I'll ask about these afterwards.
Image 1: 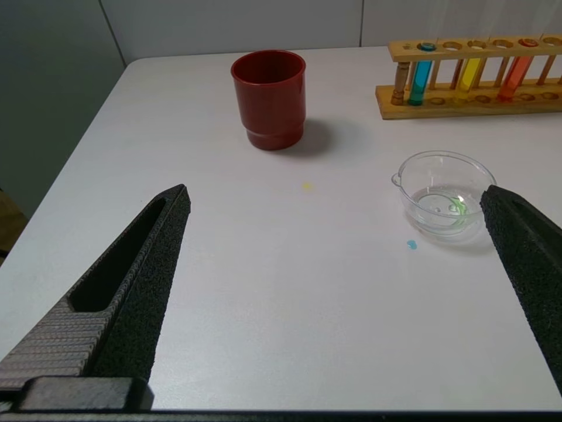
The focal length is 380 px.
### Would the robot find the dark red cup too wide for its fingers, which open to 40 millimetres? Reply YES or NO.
YES

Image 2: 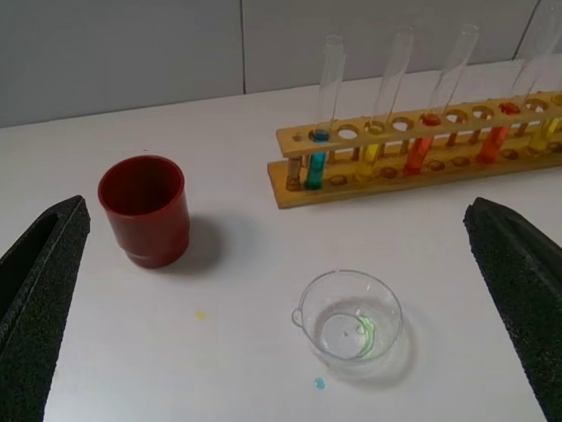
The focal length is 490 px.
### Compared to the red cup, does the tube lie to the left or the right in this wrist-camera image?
right

